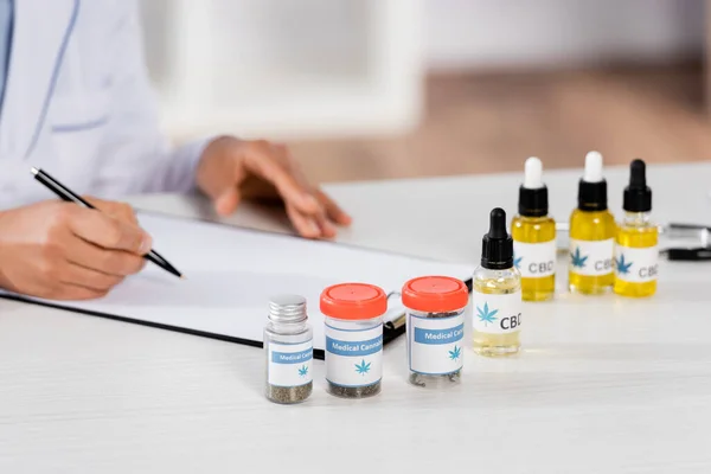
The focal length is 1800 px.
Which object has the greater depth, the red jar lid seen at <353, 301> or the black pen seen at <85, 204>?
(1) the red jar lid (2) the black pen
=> (2)
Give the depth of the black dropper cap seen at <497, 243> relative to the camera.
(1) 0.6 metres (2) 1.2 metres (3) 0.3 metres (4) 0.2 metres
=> (2)
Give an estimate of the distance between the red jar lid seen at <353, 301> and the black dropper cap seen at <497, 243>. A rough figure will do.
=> 0.1 metres
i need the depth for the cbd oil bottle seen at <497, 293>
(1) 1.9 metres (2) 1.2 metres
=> (2)
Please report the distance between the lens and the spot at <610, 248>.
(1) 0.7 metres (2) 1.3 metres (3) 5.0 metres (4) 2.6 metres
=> (2)
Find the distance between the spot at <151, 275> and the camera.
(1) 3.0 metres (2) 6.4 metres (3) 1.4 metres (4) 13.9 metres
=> (3)
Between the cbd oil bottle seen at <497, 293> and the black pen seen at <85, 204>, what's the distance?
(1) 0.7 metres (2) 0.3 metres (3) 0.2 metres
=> (2)
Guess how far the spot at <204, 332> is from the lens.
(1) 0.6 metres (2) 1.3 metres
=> (2)
